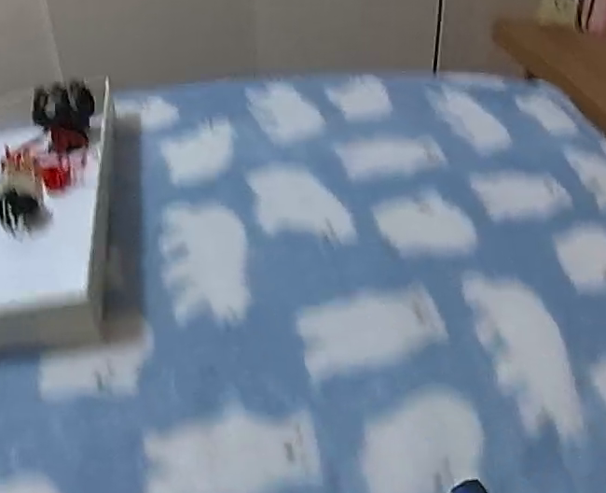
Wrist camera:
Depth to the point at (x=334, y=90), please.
18.6 inches.
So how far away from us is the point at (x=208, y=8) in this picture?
42.7 inches.
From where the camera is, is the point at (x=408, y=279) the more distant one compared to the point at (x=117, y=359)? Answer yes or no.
Yes.
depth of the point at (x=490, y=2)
45.7 inches.
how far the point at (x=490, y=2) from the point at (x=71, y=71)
36.2 inches.
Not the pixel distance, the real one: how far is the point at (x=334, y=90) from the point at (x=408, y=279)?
8.7 inches.
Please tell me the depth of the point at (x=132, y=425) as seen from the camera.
9.4 inches.
